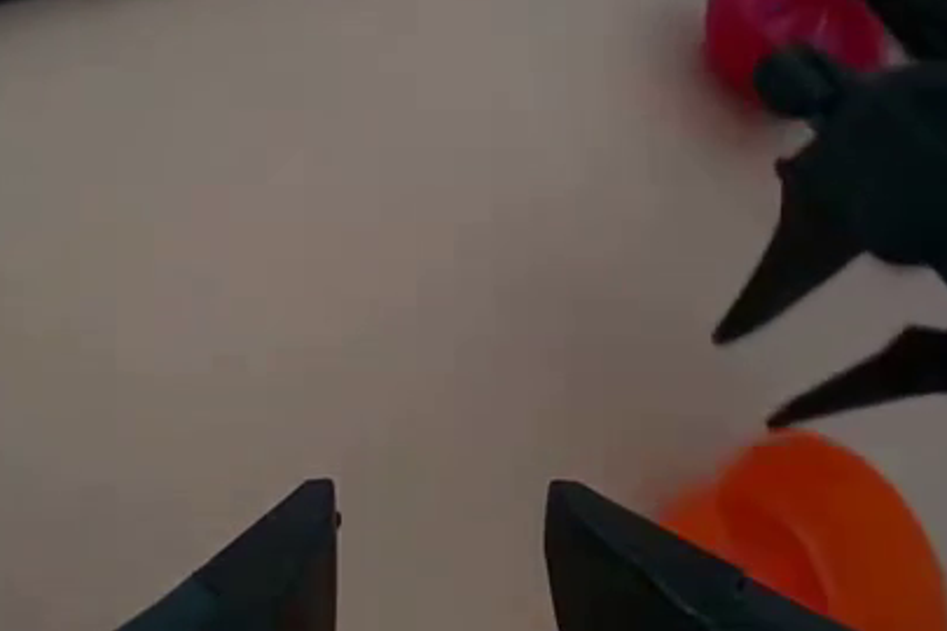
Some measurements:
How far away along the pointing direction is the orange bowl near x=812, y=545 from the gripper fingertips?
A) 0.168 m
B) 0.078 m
A) 0.168 m
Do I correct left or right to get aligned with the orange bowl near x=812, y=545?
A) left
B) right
B) right
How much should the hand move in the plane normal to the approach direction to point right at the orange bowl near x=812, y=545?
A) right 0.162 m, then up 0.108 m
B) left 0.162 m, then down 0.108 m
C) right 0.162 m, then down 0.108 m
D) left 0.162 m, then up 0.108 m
C) right 0.162 m, then down 0.108 m
